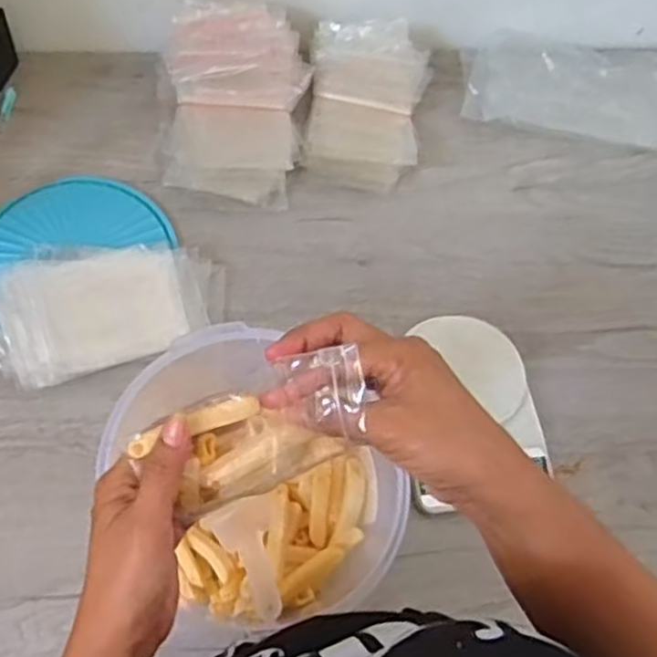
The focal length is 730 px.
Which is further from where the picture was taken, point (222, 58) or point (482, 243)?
point (482, 243)

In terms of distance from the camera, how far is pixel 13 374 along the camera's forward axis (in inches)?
26.01

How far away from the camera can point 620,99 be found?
3.035ft

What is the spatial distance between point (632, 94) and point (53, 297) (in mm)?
711

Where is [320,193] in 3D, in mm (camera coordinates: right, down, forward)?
(-12, -152, 830)

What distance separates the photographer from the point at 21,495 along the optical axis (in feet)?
2.124

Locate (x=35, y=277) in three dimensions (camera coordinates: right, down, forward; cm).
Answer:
(-28.3, -4.9, 67.2)

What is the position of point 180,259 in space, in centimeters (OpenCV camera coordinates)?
(-15.3, -7.1, 73.4)

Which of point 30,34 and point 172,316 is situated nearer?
point 172,316

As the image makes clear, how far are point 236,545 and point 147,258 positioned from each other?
0.296m

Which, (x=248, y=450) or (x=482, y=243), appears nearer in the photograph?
(x=248, y=450)

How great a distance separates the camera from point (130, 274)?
705 millimetres

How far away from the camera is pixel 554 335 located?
0.791 meters

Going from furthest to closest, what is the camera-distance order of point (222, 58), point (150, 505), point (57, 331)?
point (222, 58) > point (57, 331) > point (150, 505)

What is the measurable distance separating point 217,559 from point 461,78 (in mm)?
623

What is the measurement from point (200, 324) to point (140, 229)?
0.132 metres

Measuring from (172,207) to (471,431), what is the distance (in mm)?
503

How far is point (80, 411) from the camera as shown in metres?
0.680

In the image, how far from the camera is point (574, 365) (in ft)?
2.572

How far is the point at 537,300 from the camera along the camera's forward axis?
815 mm

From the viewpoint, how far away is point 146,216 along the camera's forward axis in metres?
0.771

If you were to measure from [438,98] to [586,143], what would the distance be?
182mm

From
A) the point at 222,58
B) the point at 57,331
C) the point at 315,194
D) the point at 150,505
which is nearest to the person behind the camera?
the point at 150,505
